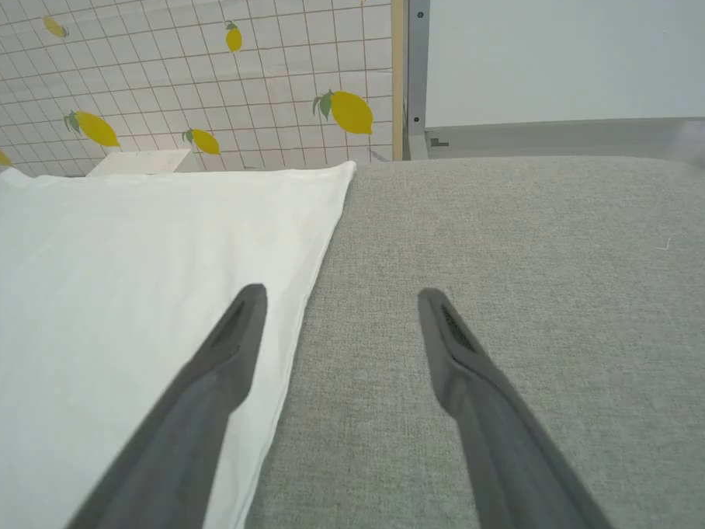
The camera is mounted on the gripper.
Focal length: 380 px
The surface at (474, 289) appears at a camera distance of 21 centimetres.
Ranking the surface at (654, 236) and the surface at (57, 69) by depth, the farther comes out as the surface at (57, 69).
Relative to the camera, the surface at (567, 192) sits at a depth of 27 centimetres.
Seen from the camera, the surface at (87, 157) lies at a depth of 85 centimetres.
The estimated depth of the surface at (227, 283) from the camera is 21 centimetres.
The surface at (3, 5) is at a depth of 62 centimetres.
